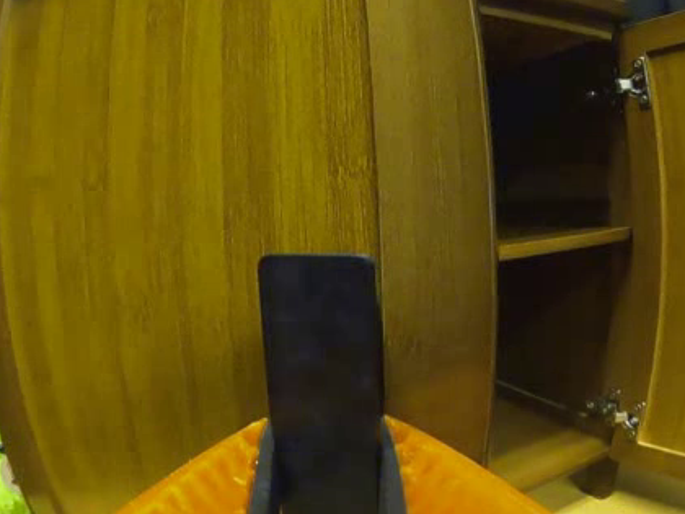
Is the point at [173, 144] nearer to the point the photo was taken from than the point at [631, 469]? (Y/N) Y.
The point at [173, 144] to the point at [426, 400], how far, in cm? They're about 12.3 centimetres apart.
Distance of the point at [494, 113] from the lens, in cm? About 60.0 centimetres.
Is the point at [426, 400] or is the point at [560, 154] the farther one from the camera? I'd go with the point at [560, 154].
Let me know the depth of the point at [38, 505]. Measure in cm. Its depth is about 24.8 centimetres.
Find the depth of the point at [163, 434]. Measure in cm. Looks like 18.8 centimetres.
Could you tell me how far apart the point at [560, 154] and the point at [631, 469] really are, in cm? Best guess: 49.0 centimetres.
